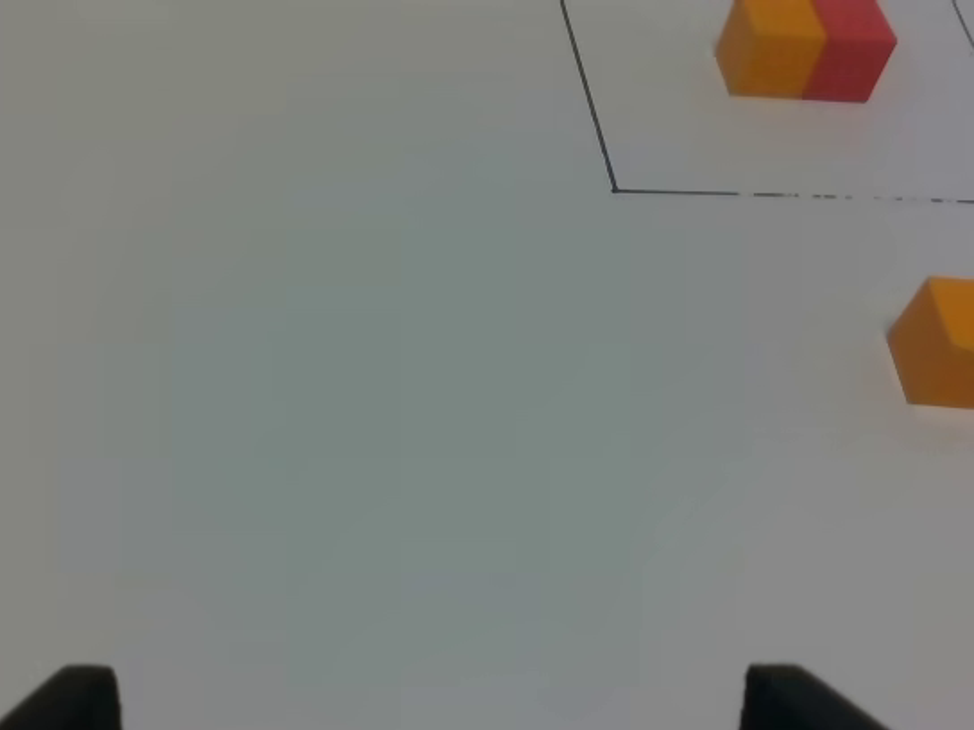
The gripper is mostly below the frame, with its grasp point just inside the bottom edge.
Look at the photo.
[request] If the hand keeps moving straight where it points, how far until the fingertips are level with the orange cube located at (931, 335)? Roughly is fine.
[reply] 34 cm
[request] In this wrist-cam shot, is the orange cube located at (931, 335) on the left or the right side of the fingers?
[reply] right
